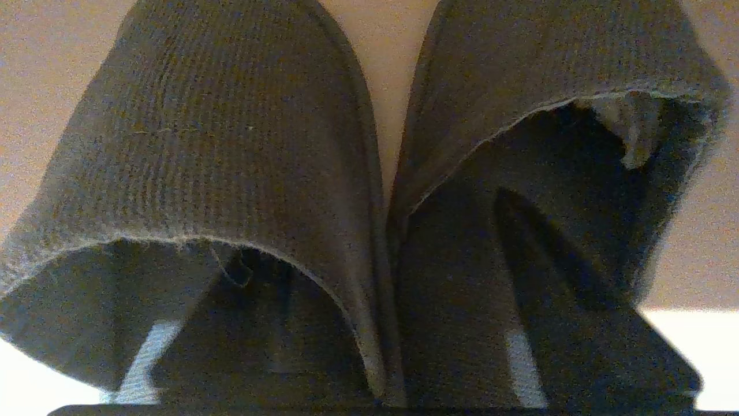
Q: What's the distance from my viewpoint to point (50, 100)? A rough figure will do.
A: 15 cm.
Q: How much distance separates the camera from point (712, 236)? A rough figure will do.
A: 15 cm.
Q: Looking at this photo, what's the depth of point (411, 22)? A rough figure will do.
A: 17 cm.
